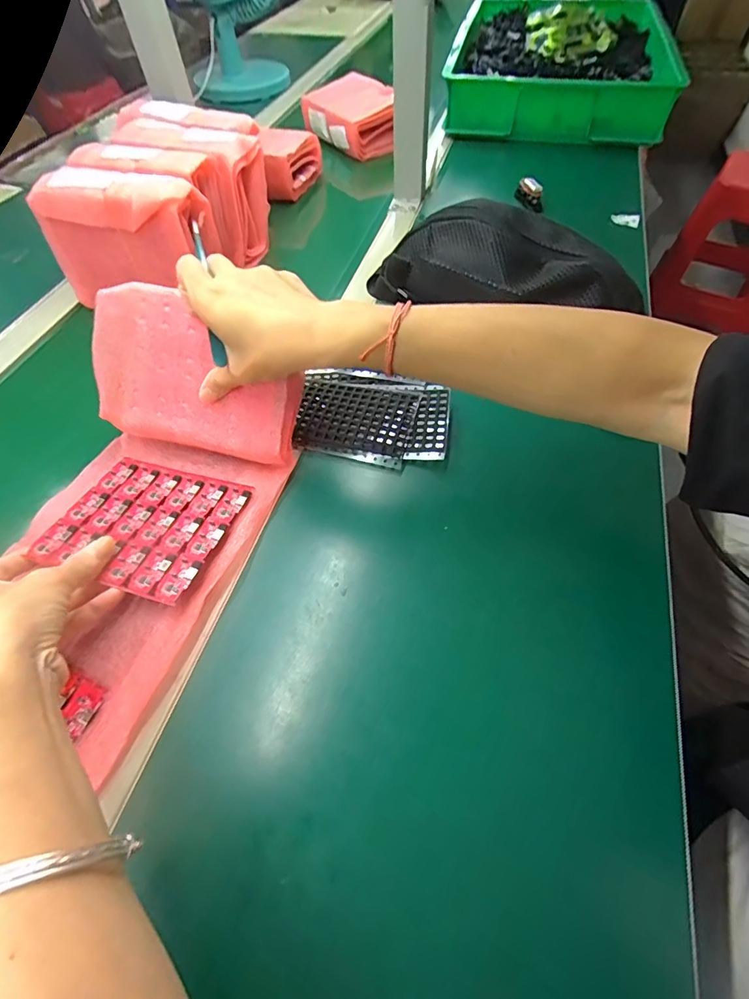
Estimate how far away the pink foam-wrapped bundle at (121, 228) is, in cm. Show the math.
Endpoints: (28, 205), (210, 205)
Actual size ≈ 19.2 cm
Apparent size = 210 - 28 = 182 px
Focal length ≈ 450 px
Depth = focal length × actual size / apparent size = 450 × 19.2 / 182 = 47.5 cm
